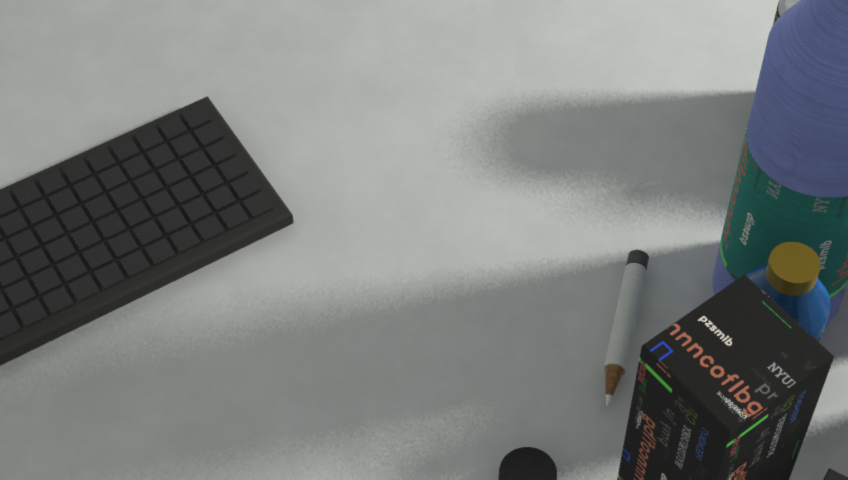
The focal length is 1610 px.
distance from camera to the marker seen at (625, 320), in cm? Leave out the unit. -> 106.4
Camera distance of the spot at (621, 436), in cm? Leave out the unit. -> 102.8
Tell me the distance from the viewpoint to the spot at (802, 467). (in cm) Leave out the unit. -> 101.4
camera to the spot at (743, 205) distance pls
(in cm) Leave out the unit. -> 99.8
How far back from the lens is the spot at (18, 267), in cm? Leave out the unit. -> 109.1
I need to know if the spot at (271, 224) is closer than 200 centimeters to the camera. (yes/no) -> yes
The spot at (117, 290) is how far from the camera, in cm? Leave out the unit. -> 108.3
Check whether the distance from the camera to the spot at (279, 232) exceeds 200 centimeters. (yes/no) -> no
